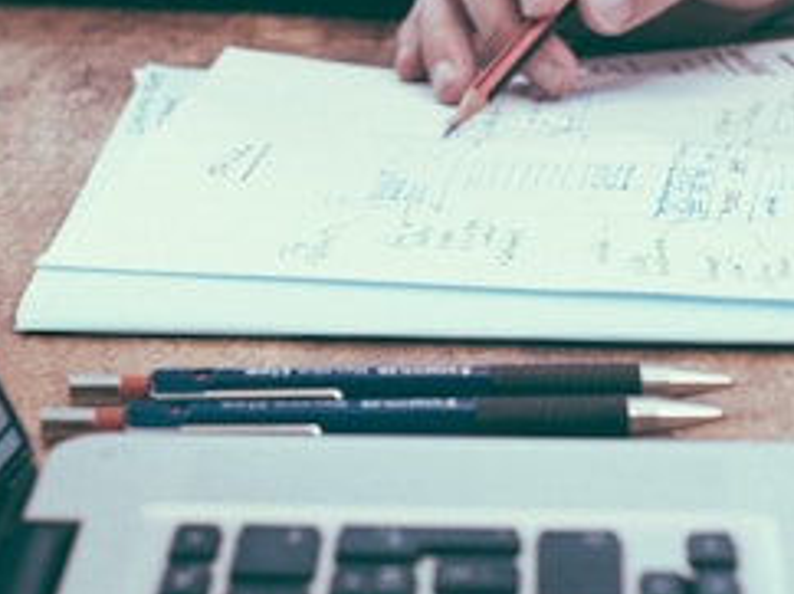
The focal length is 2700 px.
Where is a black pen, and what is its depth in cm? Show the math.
Location: (395, 411)
Edges: (41, 418), (716, 411)
Span in the image = √((716 − 41)² + (418 − 411)²) = 675 px
Physical span ≈ 14.8 cm
Distance from the camera = focal length × physical span / span in the image = 2700 × 14.8 / 675 = 59.2 cm
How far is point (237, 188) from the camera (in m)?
0.675
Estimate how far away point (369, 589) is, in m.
0.529
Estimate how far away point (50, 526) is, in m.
0.549
